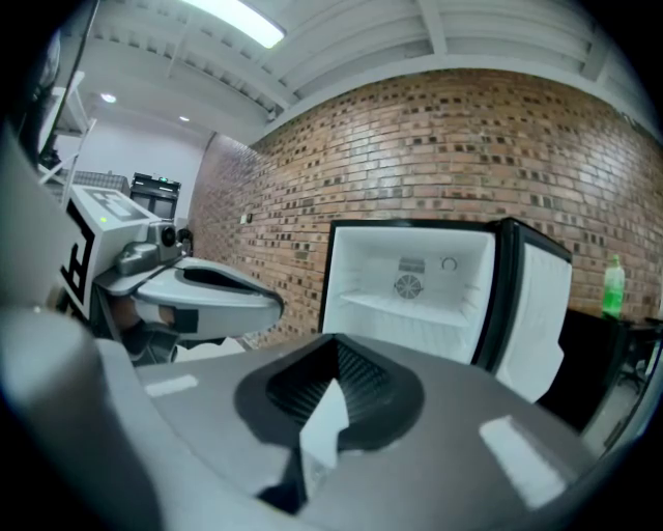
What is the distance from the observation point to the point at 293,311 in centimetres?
107.7

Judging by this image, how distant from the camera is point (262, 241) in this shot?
1.34 m

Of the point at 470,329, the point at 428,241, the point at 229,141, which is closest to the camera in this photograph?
the point at 470,329

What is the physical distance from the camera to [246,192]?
1.65 metres

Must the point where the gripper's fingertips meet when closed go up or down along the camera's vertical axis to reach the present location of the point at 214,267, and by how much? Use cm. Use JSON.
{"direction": "up", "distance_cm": 4.7}

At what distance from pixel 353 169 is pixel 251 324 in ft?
3.16

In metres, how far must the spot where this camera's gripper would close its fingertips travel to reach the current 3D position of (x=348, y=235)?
0.38

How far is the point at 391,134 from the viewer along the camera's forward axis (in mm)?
717

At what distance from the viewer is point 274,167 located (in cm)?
133.7

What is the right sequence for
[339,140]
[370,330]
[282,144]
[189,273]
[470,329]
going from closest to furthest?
[189,273] → [470,329] → [370,330] → [339,140] → [282,144]

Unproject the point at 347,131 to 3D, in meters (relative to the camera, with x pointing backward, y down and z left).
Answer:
(-0.882, -0.875, -0.096)

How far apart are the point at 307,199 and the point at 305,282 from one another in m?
0.57

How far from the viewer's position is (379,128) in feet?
2.48

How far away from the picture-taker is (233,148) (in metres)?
2.23

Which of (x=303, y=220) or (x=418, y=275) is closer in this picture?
(x=418, y=275)

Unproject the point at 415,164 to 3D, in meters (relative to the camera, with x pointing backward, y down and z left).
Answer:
(-0.651, -0.475, -0.408)

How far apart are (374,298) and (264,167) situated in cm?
169.5

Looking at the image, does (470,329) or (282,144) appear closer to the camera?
(470,329)

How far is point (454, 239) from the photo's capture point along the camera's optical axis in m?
0.30

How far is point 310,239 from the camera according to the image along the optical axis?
3.317 ft

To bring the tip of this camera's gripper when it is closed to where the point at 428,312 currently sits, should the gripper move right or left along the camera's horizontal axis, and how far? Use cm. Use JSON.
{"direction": "right", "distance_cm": 26.4}

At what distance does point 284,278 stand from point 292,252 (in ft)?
0.69

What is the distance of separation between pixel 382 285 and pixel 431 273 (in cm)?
17.5

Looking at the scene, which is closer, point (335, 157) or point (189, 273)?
point (189, 273)

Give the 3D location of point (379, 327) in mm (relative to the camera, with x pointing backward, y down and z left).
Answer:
(-550, 252, -174)

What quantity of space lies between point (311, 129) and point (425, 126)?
91.3cm

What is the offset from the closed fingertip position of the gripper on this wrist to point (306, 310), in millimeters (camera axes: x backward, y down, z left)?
(-902, 282, 175)
